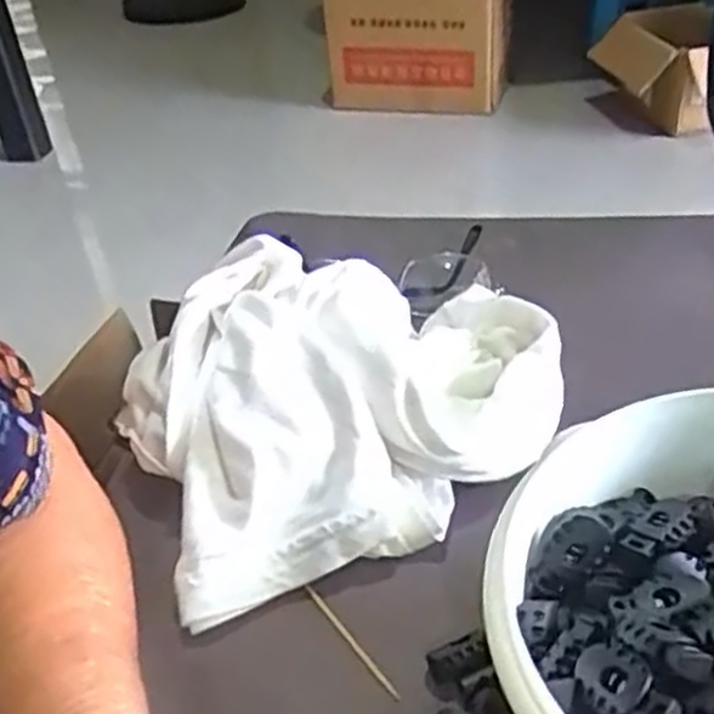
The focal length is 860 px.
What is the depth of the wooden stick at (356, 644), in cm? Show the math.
Edges: (306, 586), (399, 700)
Actual size ~ 5.3 cm
Size in the image = sqrt((399 - 306)**2 + (700 - 586)**2) = 147 px
Depth = focal length * actual size / size in the image = 860 * 5.3 / 147 = 31.0 cm
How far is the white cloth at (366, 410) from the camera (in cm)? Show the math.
Edges: (139, 466), (546, 311)
Actual size ~ 19.0 cm
Size in the image = sqrt((546 - 139)**2 + (466 - 311)**2) = 436 px
Depth = focal length * actual size / size in the image = 860 * 19.0 / 436 = 37.5 cm
